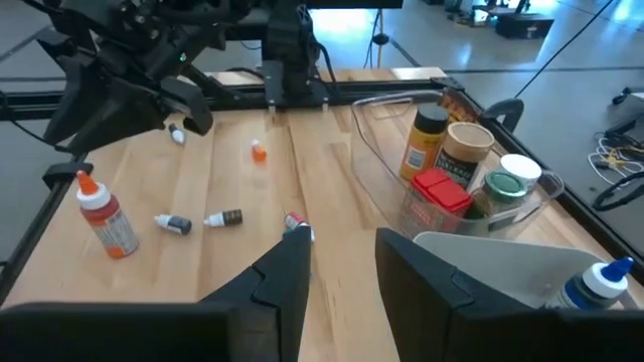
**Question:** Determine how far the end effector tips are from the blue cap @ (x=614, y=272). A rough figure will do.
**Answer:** 0.28 m.

